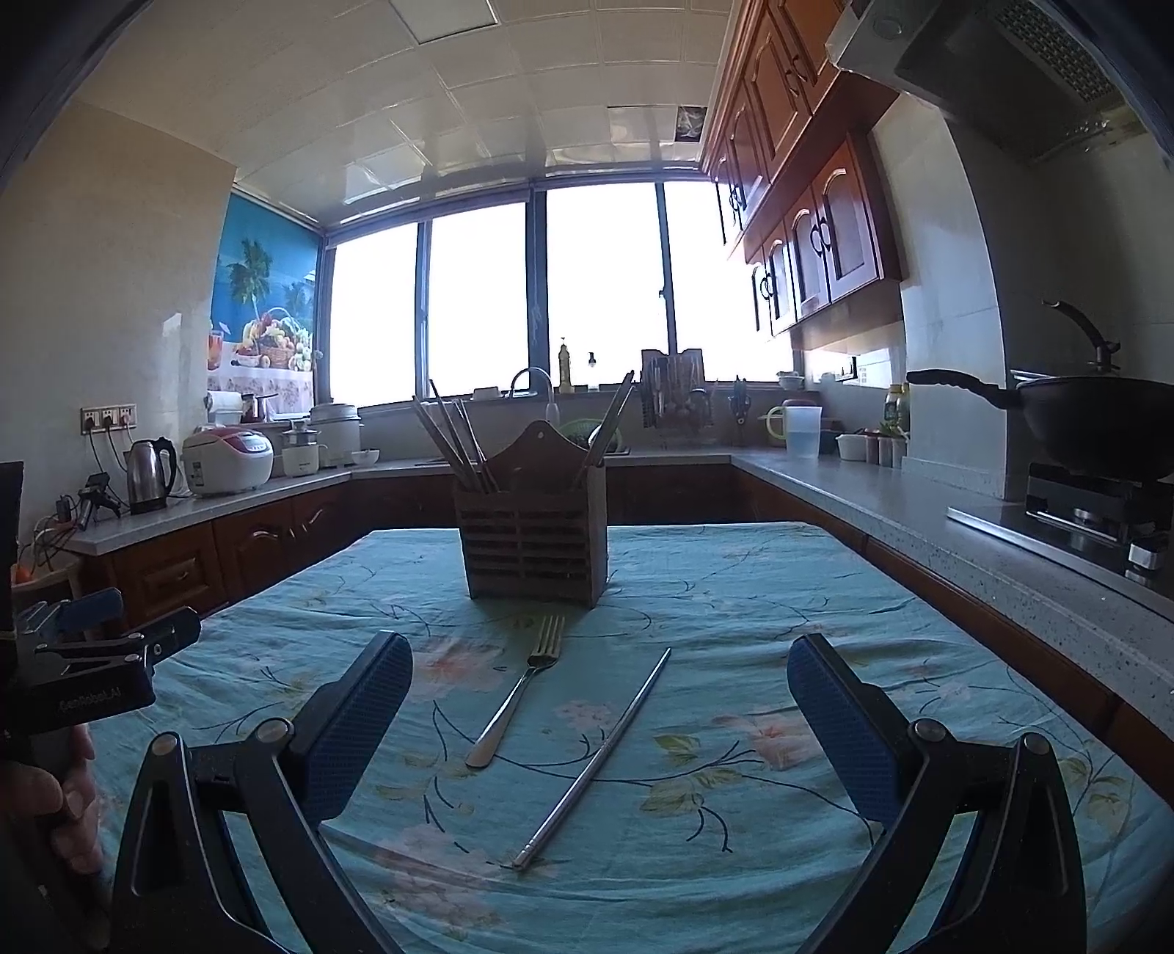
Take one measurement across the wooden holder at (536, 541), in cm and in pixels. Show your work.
Real span ≈ 18.1 cm
Opposite edges: (530, 425), (530, 597)
Span in the image = 597 − 425 = 172 px
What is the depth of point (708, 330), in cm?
205.2
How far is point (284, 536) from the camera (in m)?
1.170
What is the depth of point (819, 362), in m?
1.886
